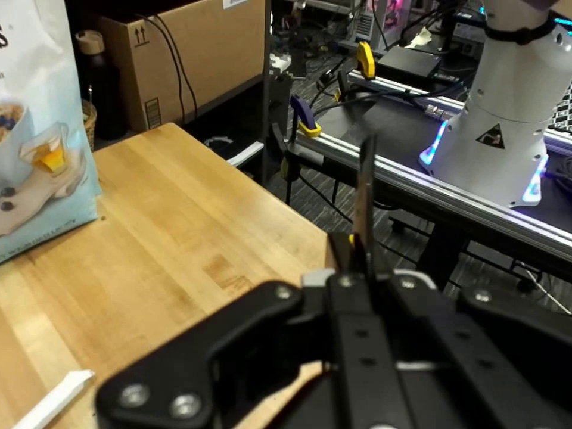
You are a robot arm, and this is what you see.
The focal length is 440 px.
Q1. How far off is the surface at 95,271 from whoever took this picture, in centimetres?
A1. 41.5 cm.

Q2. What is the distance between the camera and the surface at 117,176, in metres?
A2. 0.522 m.

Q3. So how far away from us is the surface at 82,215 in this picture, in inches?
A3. 17.6 in.

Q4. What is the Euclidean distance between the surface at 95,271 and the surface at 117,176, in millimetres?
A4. 149 mm.

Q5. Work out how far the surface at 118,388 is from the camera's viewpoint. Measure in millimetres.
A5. 83 mm.

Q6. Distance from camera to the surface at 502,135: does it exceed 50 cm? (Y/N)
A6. Y.

